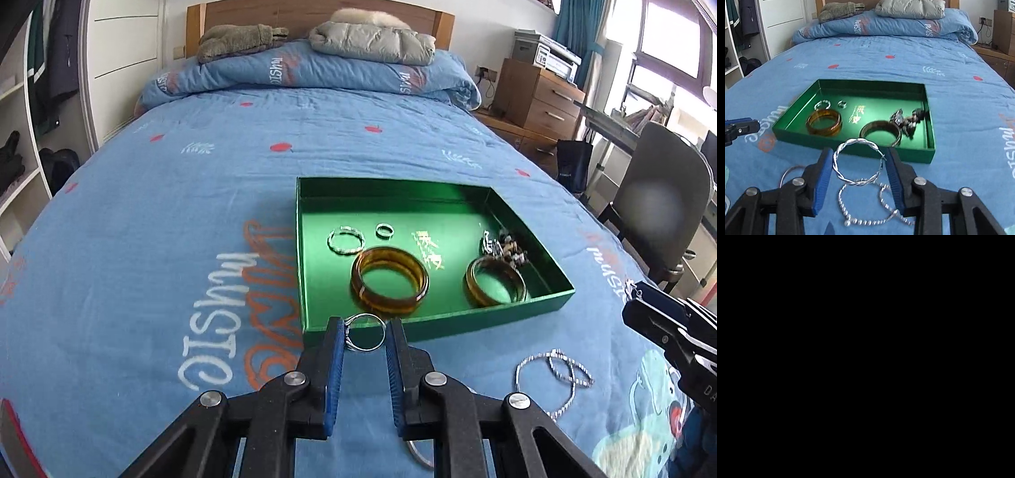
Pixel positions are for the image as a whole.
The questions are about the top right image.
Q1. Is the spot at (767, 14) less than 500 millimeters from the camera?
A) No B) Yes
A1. A

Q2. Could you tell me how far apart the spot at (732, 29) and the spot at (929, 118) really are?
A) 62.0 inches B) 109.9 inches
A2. A

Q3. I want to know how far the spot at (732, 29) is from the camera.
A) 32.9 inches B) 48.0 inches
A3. A

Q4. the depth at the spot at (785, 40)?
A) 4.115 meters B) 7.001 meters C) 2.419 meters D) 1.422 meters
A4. D

